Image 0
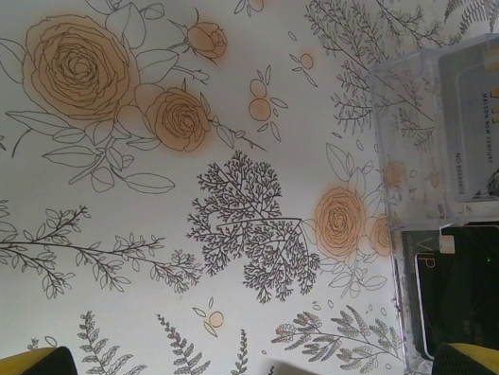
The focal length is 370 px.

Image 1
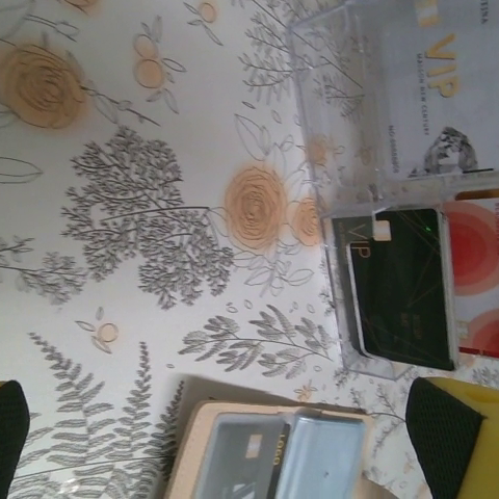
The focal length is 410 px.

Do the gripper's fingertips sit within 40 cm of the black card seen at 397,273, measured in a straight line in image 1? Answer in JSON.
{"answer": true}
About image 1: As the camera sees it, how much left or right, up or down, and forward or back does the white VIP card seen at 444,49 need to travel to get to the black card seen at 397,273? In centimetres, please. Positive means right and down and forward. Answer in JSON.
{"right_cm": -1.2, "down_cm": 10.8, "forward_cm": 2.3}
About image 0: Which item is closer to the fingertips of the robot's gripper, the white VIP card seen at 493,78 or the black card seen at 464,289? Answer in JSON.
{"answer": "black card"}
